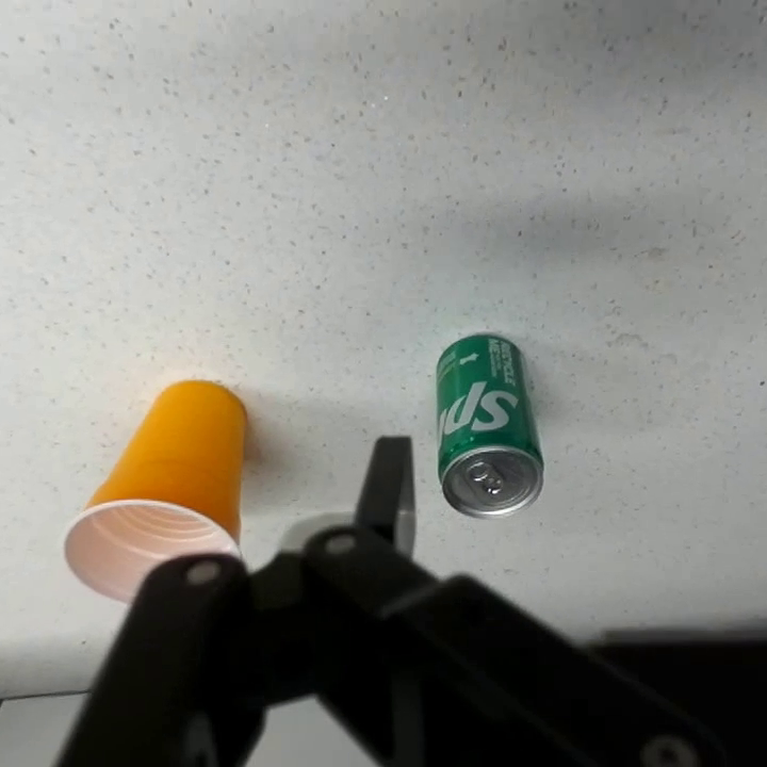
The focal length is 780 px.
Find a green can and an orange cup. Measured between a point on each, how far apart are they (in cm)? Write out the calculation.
Green can: at (490, 438), depth ≈ 40.2 cm
Orange cup: at (192, 493), depth ≈ 39.8 cm
Gap across the image ≈ 15.5 cm
Depth gap = 40.2 - 39.8 = 0.4 cm
Total distance = sqrt(gap across the image^2 + depth gap^2) = sqrt(15.5^2 + 0.4^2) = 15.5 cm
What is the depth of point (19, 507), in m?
0.546
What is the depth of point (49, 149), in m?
0.393
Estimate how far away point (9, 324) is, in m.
0.454
